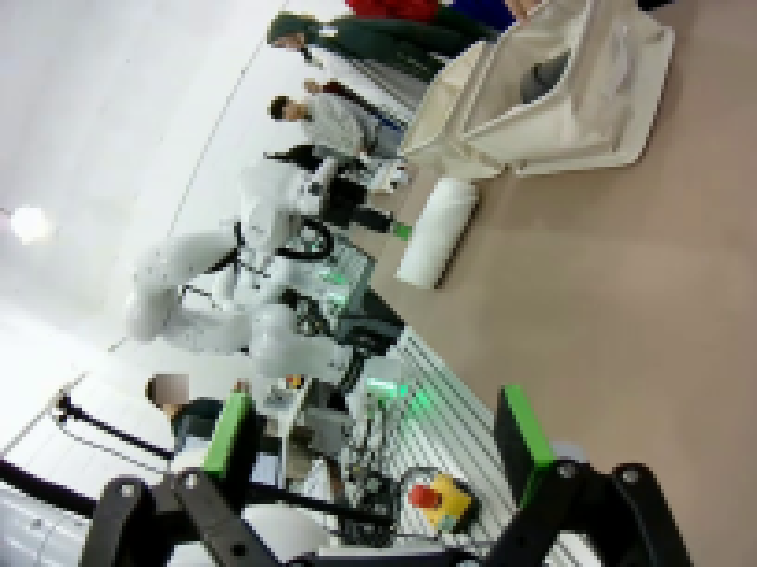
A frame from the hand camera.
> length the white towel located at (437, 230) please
20.5 cm.
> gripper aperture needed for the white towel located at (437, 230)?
8.3 cm.
